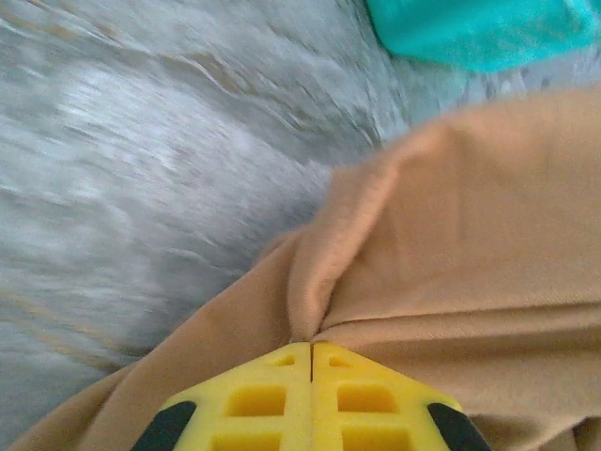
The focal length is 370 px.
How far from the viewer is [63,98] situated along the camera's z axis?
4.44 inches

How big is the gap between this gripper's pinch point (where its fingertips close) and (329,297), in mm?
21

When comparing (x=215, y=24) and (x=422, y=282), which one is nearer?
(x=422, y=282)

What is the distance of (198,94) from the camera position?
0.146m

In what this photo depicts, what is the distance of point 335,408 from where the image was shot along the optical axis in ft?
0.202

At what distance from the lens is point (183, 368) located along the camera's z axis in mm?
106

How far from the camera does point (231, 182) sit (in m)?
0.147

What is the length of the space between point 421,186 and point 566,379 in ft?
0.197

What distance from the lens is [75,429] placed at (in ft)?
0.308

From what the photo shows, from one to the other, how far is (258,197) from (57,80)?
0.078 m

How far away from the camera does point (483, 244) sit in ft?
0.314

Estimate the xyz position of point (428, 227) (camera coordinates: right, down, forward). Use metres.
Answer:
(0.034, 0.000, 0.101)

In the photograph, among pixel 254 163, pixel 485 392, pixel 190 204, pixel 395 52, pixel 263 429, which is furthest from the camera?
pixel 395 52

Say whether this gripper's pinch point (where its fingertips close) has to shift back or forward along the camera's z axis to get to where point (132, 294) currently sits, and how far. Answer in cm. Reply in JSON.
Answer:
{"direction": "forward", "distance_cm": 2.1}

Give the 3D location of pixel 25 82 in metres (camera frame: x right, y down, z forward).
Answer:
(-0.082, -0.042, 0.107)

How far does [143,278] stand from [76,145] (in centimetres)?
4.6

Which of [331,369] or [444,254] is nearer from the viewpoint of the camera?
[331,369]

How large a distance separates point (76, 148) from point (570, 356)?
149 mm

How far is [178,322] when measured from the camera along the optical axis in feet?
0.396

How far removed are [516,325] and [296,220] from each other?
9.7cm

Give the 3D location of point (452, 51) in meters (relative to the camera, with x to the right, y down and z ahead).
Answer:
(0.104, -0.123, 0.258)

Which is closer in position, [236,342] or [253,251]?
[236,342]

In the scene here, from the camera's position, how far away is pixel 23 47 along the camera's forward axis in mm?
109

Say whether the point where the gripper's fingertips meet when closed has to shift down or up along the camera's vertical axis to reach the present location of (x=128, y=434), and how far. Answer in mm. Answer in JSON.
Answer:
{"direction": "down", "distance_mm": 19}

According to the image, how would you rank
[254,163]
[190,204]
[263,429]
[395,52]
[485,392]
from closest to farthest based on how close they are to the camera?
[263,429] → [485,392] → [190,204] → [254,163] → [395,52]

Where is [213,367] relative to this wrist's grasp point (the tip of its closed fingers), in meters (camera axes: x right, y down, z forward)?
(-0.029, 0.007, 0.017)

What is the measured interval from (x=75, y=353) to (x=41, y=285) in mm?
21
